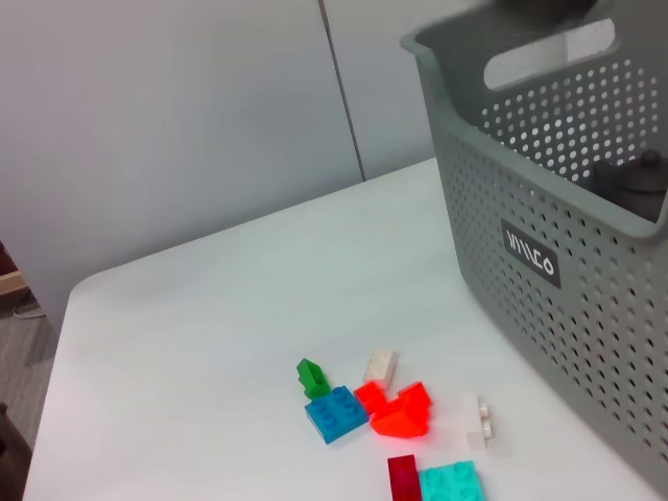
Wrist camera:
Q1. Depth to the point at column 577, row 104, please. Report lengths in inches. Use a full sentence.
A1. The point at column 577, row 104 is at a depth of 20.0 inches.

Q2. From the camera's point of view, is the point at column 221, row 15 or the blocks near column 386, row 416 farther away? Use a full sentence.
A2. Ranking the blocks near column 386, row 416 and the point at column 221, row 15 by depth, the farther comes out as the point at column 221, row 15.

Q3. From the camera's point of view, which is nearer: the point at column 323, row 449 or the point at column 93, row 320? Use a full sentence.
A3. Weighing the point at column 323, row 449 against the point at column 93, row 320 for camera distance, the nearer is the point at column 323, row 449.

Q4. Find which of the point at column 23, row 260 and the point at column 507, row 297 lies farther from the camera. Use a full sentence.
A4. Ranking the point at column 23, row 260 and the point at column 507, row 297 by depth, the farther comes out as the point at column 23, row 260.

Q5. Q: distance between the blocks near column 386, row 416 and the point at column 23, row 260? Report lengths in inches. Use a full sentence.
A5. The distance of the blocks near column 386, row 416 from the point at column 23, row 260 is about 19.4 inches.

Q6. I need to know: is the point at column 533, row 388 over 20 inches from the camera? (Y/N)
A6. N

